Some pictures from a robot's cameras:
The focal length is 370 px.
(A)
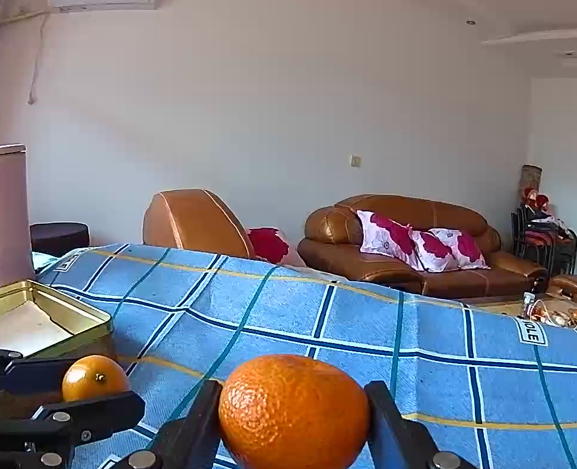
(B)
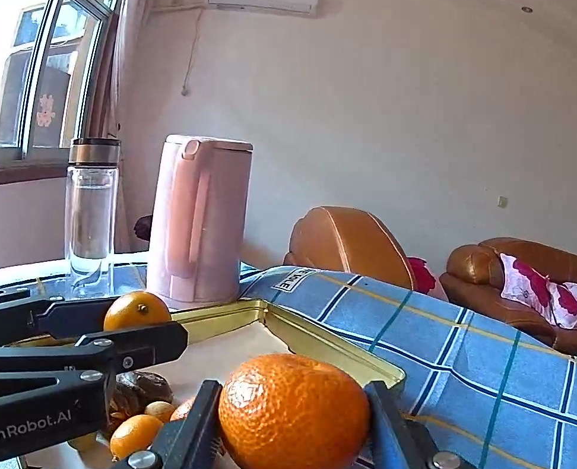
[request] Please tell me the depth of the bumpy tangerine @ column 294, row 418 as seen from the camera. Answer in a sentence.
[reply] The bumpy tangerine @ column 294, row 418 sits about 0.08 m away.
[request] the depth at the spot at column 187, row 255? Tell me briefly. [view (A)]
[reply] 0.47 m.
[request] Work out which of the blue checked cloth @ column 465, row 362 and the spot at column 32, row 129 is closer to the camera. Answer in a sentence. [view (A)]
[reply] The blue checked cloth @ column 465, row 362 sits closer.
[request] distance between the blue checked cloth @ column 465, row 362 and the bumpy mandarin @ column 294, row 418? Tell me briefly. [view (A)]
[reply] Just about 0.28 m.
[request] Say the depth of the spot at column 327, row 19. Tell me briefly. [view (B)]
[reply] Depth: 2.33 m.
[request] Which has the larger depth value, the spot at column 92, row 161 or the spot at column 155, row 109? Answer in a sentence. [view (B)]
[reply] I'd go with the spot at column 155, row 109.
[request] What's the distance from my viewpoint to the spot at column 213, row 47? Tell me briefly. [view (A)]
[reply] Maybe 2.38 m.
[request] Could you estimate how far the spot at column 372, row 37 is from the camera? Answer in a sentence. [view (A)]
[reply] It's 2.81 m away.
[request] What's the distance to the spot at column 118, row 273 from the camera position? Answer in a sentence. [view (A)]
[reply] It's about 0.45 m away.
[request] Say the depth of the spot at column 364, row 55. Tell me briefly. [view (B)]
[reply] 2.39 m or so.
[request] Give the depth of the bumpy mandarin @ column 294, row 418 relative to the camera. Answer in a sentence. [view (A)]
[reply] I'd estimate 0.08 m.
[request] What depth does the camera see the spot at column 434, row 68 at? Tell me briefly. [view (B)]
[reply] 2.41 m.
